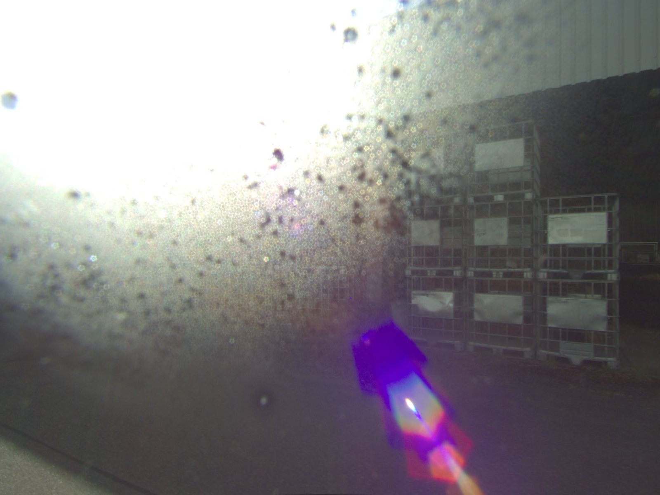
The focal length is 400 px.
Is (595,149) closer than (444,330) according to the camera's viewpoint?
No

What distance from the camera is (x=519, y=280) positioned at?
7572 millimetres

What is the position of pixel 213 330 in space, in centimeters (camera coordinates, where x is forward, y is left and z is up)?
(861, 251, -170)

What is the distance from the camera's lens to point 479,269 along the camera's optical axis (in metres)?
7.08

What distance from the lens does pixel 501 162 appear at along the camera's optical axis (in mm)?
6276

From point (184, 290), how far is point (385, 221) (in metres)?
5.37

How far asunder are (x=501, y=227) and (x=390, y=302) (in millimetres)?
2332

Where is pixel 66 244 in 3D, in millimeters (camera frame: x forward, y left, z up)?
(15858, 10423, 105)

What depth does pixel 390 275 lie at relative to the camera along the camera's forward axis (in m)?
7.46

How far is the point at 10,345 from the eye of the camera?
688cm

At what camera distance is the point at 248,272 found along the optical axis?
350 inches

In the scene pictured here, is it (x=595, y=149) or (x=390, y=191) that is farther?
(x=595, y=149)

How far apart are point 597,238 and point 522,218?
1.90 meters

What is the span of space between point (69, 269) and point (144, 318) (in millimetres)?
6941

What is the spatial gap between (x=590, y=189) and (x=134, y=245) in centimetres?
1680

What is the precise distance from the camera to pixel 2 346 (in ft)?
22.3

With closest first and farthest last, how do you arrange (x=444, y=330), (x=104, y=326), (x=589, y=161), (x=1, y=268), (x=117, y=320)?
(x=444, y=330)
(x=104, y=326)
(x=117, y=320)
(x=589, y=161)
(x=1, y=268)

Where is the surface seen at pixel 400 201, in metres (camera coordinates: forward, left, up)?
(18.93, -3.29, 2.07)

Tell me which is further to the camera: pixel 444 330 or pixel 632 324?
pixel 632 324

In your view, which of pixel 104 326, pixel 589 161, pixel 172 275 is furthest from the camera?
pixel 589 161

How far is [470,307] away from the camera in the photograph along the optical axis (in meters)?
6.67

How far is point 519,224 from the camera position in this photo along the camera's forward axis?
24.6 ft

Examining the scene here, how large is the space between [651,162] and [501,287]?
960 centimetres
